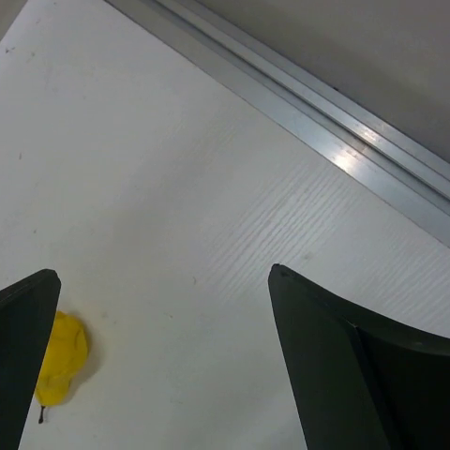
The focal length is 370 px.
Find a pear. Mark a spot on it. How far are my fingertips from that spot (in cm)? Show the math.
Where the fingertips would meet: at (162, 276), depth ≈ 14.9 cm
Pear: at (64, 356), depth ≈ 30.5 cm
Ahead = object depth - fingertip depth = 30.5 - 14.9 = 15.6 cm
Right of the fingertips ≈ -8.7 cm
Down from the fingertips ≈ 8.7 cm
Total distance = √(ahead² + right² + down²) = √(15.6² + (-8.7)² + 8.7²) = 19.9 cm
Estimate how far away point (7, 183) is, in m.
0.416
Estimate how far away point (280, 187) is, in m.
0.296
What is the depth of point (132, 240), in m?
0.343
